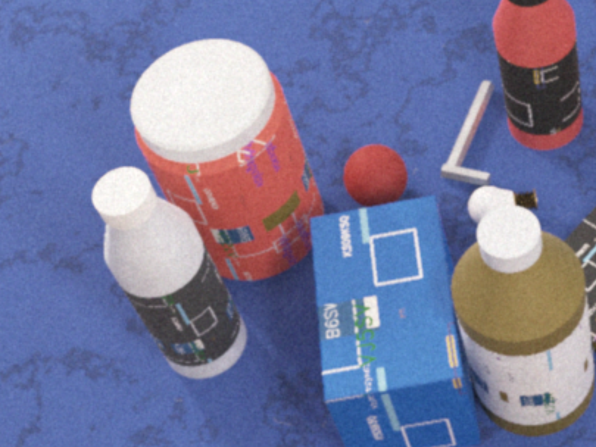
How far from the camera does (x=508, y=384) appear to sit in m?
0.709

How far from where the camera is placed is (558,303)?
0.665 metres

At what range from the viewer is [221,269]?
0.849m

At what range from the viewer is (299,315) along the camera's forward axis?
83.5cm

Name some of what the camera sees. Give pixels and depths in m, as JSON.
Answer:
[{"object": "hex key", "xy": [465, 140], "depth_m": 0.872}, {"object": "bulb", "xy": [498, 197], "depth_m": 0.823}, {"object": "bottle", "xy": [537, 55], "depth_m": 0.791}]

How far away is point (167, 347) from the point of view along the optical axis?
0.801m

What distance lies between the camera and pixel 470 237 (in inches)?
33.03
